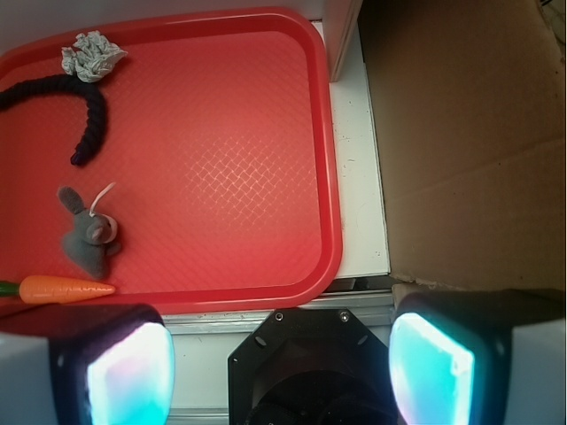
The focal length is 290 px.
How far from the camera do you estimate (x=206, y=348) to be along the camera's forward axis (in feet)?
1.018

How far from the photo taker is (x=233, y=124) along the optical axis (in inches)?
12.41

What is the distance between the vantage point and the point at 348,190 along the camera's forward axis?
314 mm

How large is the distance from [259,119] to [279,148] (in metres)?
0.038

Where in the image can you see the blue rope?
(97, 111)

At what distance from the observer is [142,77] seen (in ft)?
1.049

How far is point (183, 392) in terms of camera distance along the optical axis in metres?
0.307

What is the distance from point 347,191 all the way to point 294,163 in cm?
6.5

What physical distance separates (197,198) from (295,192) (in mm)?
104

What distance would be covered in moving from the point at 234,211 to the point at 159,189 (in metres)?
0.083

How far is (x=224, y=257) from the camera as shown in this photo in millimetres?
305

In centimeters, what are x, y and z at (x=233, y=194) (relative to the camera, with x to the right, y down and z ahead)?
(-3.8, -2.4, 31.0)

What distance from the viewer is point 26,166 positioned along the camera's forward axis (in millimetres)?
314

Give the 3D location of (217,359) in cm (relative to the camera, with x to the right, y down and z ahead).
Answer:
(-5.6, 15.3, 31.0)

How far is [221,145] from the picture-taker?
0.313 meters
